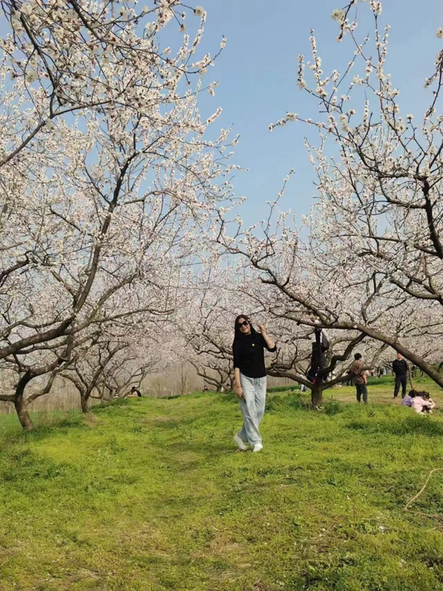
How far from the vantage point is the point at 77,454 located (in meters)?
8.38

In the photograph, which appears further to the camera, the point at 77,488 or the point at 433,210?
the point at 433,210

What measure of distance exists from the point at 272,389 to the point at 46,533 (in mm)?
35791

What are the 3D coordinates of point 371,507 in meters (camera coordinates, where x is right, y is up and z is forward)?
(1.61, -2.27, 4.63)

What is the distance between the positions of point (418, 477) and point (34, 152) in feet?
22.5

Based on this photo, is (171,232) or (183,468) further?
(171,232)

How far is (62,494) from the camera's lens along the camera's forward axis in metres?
6.21

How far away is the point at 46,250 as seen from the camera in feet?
22.2

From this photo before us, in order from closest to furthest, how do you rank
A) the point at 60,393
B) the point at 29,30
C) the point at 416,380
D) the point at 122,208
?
1. the point at 29,30
2. the point at 122,208
3. the point at 416,380
4. the point at 60,393

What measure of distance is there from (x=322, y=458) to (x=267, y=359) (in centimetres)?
1652

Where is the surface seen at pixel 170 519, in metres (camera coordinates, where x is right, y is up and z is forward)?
(-0.62, -2.74, 5.28)

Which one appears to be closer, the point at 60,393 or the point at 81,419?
the point at 81,419

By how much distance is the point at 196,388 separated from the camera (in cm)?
5259

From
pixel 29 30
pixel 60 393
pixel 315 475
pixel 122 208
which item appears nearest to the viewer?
pixel 29 30

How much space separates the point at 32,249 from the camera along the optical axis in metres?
7.57

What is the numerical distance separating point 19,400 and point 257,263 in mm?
8408

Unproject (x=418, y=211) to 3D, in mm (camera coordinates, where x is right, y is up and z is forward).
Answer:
(4368, 1858, 9594)

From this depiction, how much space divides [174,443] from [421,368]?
608 centimetres

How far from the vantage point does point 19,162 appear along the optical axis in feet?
21.9

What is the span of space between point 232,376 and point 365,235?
20.9 meters

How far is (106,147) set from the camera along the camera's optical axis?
7.50m

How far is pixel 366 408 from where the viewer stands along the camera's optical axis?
442 inches

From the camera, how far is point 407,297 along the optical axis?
31.1 ft
